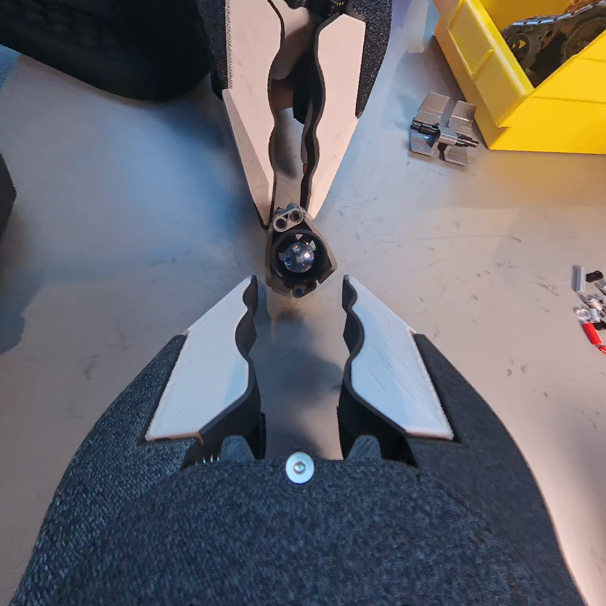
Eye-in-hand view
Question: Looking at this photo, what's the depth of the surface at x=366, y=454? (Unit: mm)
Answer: 57 mm

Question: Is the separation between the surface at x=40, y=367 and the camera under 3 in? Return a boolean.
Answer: false

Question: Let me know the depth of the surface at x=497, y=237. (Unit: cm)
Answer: 21.0 cm

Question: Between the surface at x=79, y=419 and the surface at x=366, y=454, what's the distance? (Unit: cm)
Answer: 14.7 cm

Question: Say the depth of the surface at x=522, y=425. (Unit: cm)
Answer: 16.0 cm

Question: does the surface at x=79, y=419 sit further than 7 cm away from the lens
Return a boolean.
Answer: true

